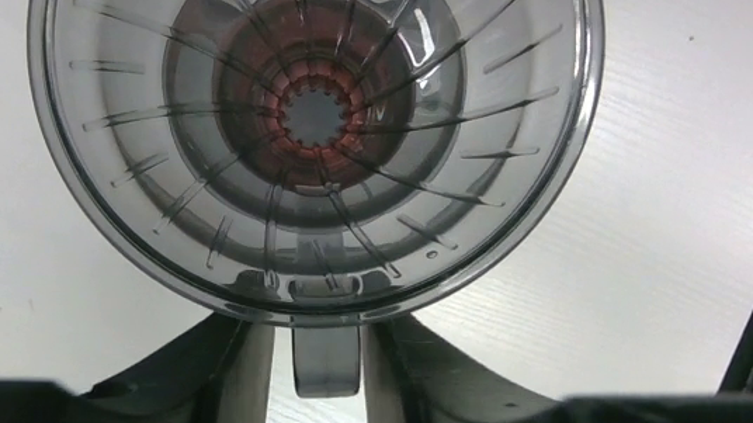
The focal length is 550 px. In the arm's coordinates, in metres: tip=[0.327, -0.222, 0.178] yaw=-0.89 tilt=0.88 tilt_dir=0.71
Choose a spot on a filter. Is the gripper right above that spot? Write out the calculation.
Filter: pixel (313, 92)
Going straight down, the gripper lands at: (314, 290)
Offset right in the image ≈ -0.001 m
Offset up in the image ≈ 0.057 m
Image right, in the arm's axes = (cos(yaw), sin(yaw)) = (cos(-0.89), sin(-0.89)) = (0.629, -0.777)
Image up, in the arm's axes = (-sin(yaw), cos(yaw)) = (0.777, 0.629)
Move = offset right · image right + offset up · image up = -0.001 · (0.629, -0.777) + 0.057 · (0.777, 0.629) = (0.044, 0.037) m
Goal = tip + move = (0.327, -0.222) + (0.044, 0.037) = (0.371, -0.185) m
Distance to move = √(0.044² + 0.037²) = 0.057 m
Lined up (within 0.02 m)? 0.057 ≥ 0.02, so no
